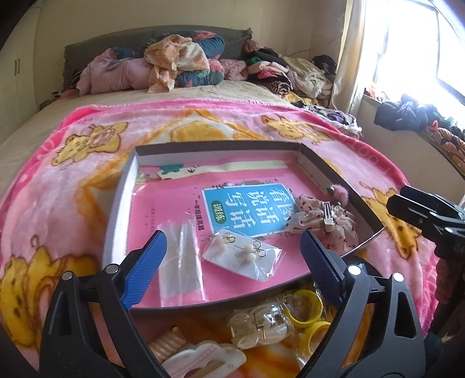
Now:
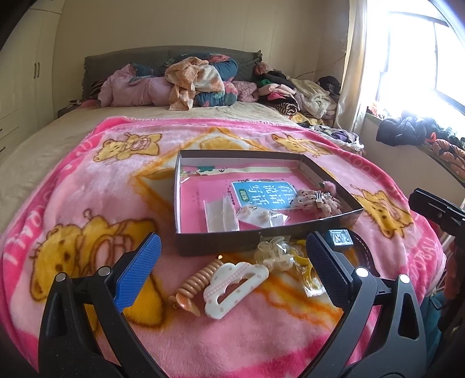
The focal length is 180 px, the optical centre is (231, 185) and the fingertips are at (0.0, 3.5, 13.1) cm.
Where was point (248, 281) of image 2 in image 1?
[214, 371]
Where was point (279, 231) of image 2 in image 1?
[268, 293]
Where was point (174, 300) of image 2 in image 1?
out of view
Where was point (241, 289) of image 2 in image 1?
out of view
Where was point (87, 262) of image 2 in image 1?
[33, 313]
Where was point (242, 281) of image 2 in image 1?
[208, 368]
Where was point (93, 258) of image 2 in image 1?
[37, 310]
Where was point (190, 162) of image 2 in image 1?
[150, 161]
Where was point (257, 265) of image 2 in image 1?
[230, 349]
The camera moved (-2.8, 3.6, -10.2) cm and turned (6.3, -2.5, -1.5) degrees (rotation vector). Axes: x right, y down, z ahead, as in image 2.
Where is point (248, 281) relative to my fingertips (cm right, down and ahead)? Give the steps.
Same point in image 1: (214, 371)
Lens distortion: too large to triangulate
Depth ≈ 15.5 cm
Right of the camera ≈ 1.5 cm
Down from the camera ≈ 9.3 cm
Offset = (right, down, depth) - fingertips = (1.5, 9.3, 15.5) - (0.0, 3.5, 13.1) = (1.5, 5.8, 2.4) cm
Between the fingers? no
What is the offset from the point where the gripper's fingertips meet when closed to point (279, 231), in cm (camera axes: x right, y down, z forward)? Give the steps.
Same point in image 1: (268, 293)
Lens distortion: too large to triangulate
Depth ≈ 20.2 cm
Right of the camera ≈ 5.6 cm
Down from the camera ≈ 5.5 cm
Offset = (right, down, depth) - fingertips = (5.6, 5.5, 20.2) - (0.0, 3.5, 13.1) = (5.6, 2.0, 7.1) cm
Between the fingers? no
